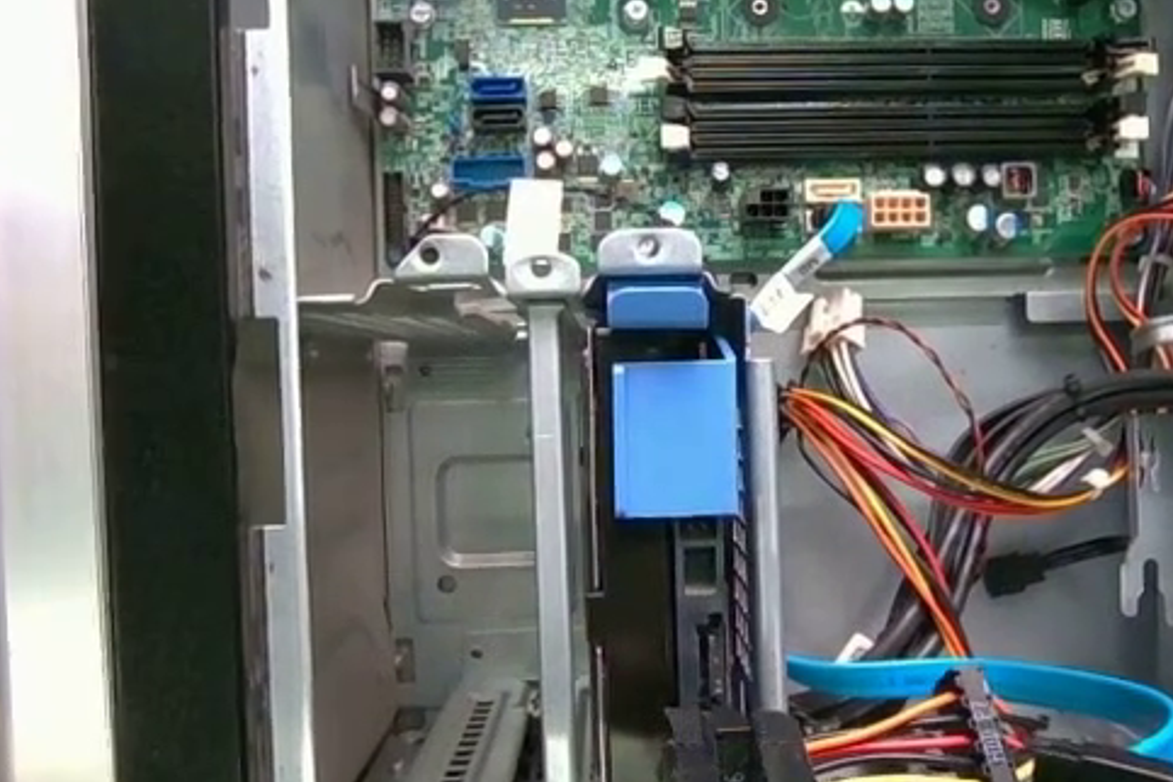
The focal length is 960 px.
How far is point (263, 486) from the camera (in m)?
0.147
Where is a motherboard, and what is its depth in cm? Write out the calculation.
Pixel: (698, 6)
Edges: (375, 27), (1137, 27)
Apparent size = 1137 - 375 = 762 px
True size ≈ 24.1 cm
Distance = focal length · true size / apparent size = 960 · 24.1 / 762 = 30.4 cm
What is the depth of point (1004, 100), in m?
0.304
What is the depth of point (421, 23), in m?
0.294
